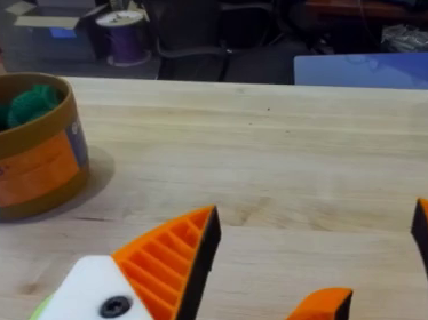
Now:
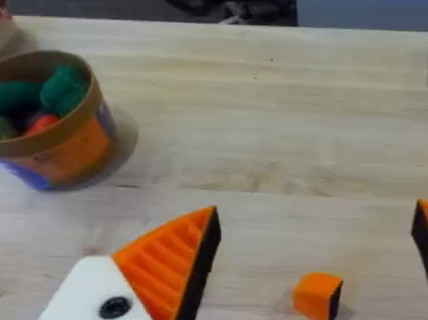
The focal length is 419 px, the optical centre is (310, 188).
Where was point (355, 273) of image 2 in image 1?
[362, 316]
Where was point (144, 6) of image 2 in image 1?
hidden
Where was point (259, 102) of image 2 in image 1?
[252, 143]
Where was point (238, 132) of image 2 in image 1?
[227, 169]
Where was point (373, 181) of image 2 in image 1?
[381, 216]
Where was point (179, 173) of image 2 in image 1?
[154, 206]
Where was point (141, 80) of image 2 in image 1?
[128, 124]
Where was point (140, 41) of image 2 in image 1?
[133, 94]
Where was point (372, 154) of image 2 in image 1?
[378, 191]
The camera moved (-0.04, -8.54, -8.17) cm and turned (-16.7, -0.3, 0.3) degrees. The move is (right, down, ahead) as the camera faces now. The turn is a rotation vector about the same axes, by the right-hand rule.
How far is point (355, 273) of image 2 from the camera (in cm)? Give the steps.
Match in image 1: (362, 316)
Lens distortion: small
With the camera's turn undone = (362, 316) rotated by (16.7, 0.3, -0.3) degrees = (362, 190)
Parallax in y = 190 - 273 = -83 px
Pixels from centre = 190 - 188 = 2 px
Depth = (focal length * move down - pixels from centre * move ahead) / parallax = (419 * (-8.54) - 2 * (-8.17)) / (-83) = (-3578.26 - (-16.34)) / (-83) = -3561.92 / (-83) = 42.9 cm
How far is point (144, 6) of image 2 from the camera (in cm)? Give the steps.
Match in image 1: hidden, so can't triangulate
Estimated depth ≈ 193.6 cm
